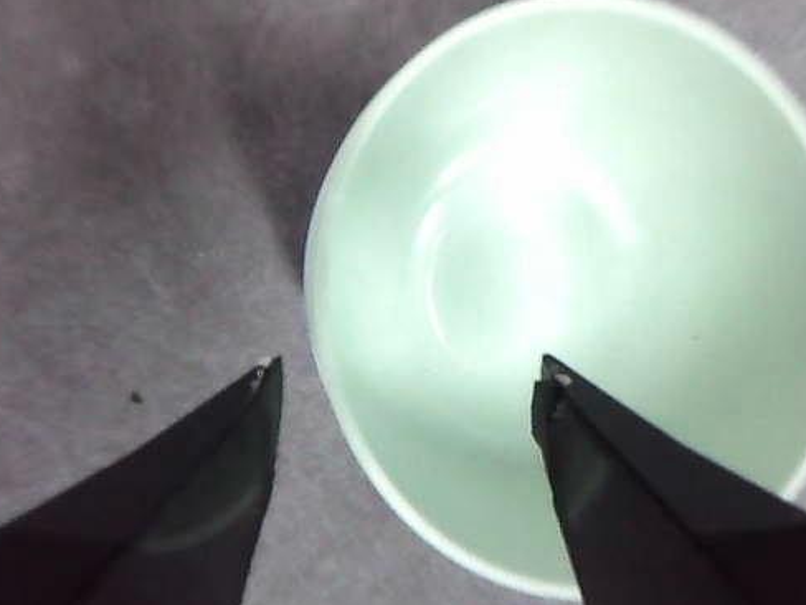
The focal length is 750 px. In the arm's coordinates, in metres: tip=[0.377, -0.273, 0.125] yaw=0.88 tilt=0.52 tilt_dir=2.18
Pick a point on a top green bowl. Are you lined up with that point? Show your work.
Top green bowl: at (583, 181)
Where the gripper would land: (368, 366)
Error right in the image ≈ 0.074 m
Error up in the image ≈ 0.059 m
Image right, in the arm's axes = (cos(yaw), sin(yaw)) = (cos(0.88), sin(0.88)) = (0.637, 0.771)
Image up, in the arm's axes = (-sin(yaw), cos(yaw)) = (-0.771, 0.637)
Move = error right × image right + error up × image up = 0.074 × (0.637, 0.771) + 0.059 × (-0.771, 0.637) = (0.002, 0.095) m
New position = tip + move = (0.377, -0.273) + (0.002, 0.095) = (0.379, -0.178) m
Distance to move = √(0.002² + 0.095²) = 0.095 m
Lined up (within 0.02 m)? 0.095 ≥ 0.02, so no
